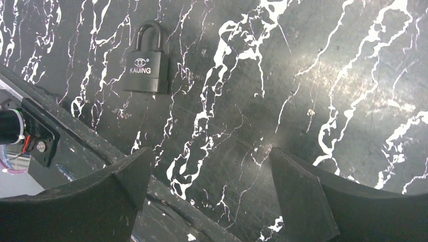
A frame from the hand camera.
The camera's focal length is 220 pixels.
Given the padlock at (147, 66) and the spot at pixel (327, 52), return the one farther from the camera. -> The padlock at (147, 66)
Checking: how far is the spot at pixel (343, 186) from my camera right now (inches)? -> 3 inches
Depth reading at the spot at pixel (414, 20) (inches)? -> 7 inches
